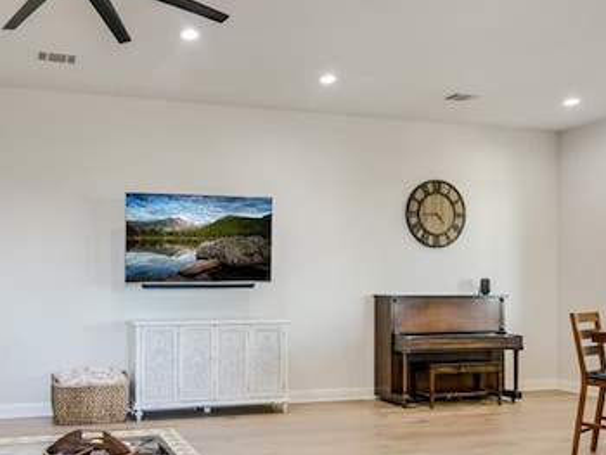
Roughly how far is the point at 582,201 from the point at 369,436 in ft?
12.9

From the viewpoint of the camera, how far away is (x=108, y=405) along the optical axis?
480 cm

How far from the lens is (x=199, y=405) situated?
5.26 metres

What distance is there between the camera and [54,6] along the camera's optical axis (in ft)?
12.3

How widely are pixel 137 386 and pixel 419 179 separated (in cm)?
366

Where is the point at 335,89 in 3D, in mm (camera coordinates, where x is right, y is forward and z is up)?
(251, 5695, 1194)

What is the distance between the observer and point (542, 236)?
24.3ft

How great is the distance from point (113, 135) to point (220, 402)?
2.60 meters

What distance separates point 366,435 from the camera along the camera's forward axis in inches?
189

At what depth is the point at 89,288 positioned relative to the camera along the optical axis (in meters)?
5.35

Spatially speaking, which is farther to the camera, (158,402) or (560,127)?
(560,127)

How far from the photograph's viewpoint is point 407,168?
682 centimetres

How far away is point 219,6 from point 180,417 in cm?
332

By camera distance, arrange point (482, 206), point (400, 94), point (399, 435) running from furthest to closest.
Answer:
point (482, 206) > point (400, 94) > point (399, 435)

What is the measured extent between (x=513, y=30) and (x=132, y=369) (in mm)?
3908

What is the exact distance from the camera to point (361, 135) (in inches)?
262

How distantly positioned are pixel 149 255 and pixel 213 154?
3.92 feet

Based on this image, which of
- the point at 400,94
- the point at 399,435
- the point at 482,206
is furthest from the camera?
the point at 482,206

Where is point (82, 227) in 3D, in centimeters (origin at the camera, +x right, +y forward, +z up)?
(-198, 538, 1)

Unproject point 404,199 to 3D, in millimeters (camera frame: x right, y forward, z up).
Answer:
(1020, 6765, 267)

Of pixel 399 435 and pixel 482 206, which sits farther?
pixel 482 206

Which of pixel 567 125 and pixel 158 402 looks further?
pixel 567 125

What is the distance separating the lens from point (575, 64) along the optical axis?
534cm
